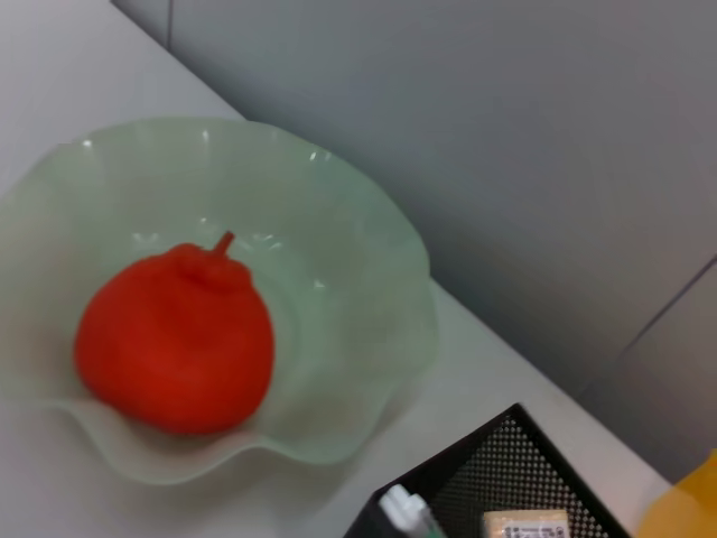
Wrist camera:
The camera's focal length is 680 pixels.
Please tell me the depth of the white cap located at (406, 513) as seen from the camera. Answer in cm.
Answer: Approximately 21.1 cm
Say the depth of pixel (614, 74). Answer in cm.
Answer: Approximately 33.3 cm
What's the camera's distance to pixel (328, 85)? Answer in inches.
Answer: Approximately 17.7 in
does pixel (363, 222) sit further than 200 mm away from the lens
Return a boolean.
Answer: True
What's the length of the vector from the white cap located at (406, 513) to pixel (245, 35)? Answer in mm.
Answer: Approximately 368 mm
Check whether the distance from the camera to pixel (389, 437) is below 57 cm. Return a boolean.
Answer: True
